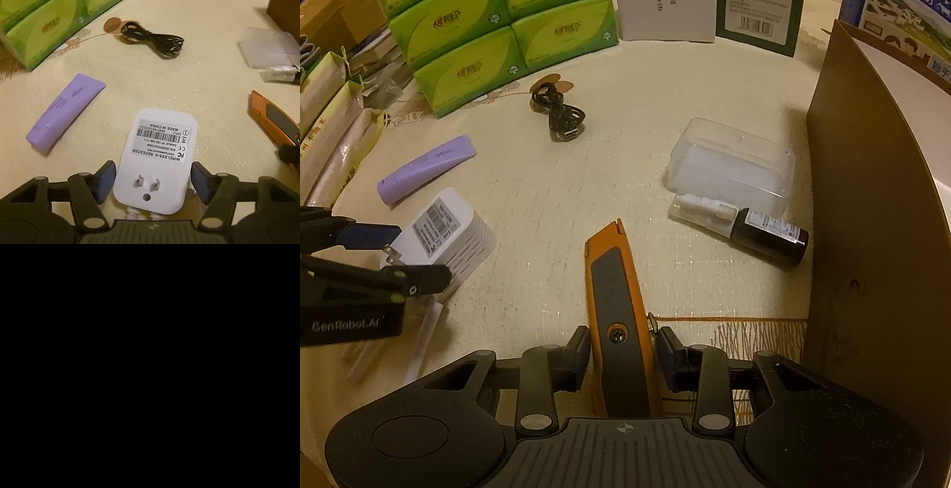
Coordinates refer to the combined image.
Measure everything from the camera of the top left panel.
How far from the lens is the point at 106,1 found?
307 mm

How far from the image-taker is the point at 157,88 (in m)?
0.230

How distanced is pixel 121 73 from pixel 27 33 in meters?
0.152

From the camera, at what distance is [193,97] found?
220 millimetres

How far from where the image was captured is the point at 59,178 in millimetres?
187

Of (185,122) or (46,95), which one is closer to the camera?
(185,122)

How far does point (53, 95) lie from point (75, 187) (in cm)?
18.7

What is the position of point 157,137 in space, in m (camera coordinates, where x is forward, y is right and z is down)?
(0.154, 0.006, 0.012)

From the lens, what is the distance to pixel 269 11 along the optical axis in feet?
0.959

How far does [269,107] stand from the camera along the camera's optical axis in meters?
0.189

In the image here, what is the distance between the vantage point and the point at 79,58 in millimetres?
267

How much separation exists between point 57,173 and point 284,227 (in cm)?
20.0

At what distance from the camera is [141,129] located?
163 millimetres

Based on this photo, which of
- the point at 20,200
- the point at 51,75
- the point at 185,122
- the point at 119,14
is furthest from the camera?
the point at 119,14

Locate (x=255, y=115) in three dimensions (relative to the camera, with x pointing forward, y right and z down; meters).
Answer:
(0.195, 0.113, -0.007)

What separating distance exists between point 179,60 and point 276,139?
0.152 metres

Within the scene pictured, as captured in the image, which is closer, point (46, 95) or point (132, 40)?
point (46, 95)

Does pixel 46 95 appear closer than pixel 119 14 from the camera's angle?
Yes

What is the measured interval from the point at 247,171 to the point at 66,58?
0.277 meters

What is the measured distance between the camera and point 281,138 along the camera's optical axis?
17.3cm

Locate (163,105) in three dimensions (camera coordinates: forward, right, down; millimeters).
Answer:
(218, 14, -17)

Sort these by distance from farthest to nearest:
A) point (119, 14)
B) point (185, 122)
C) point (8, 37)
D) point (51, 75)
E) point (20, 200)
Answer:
point (119, 14) → point (51, 75) → point (8, 37) → point (185, 122) → point (20, 200)

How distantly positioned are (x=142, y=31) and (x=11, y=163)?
24.3 centimetres
